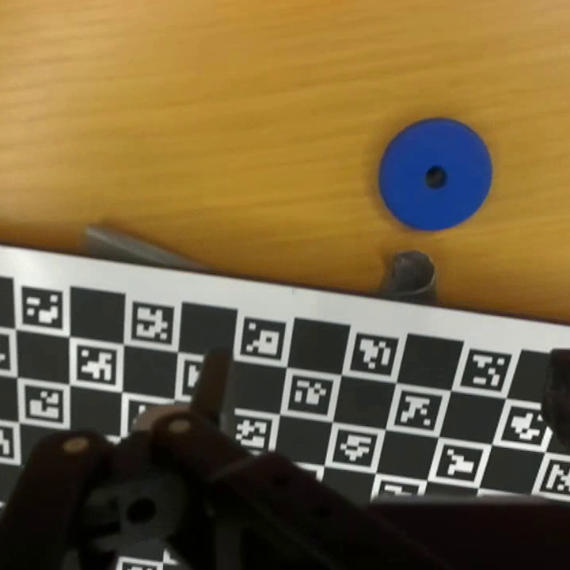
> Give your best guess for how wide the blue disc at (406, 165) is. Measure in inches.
Best guess: 1.5 inches.
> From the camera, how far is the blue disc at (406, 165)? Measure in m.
The blue disc at (406, 165) sits about 0.199 metres away.
